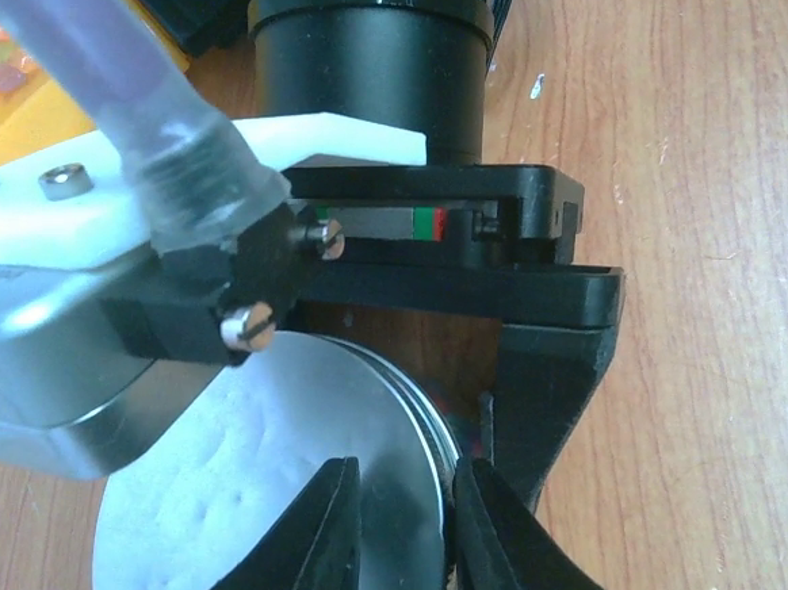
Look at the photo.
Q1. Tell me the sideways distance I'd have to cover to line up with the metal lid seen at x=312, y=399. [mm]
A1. Centering the tool tip on the metal lid seen at x=312, y=399 calls for a sideways translation of 20 mm to the left.

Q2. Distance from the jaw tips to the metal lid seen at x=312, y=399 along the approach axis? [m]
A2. Projected onto the approach axis, the distance from the fingertips to the metal lid seen at x=312, y=399 comes to 0.018 m.

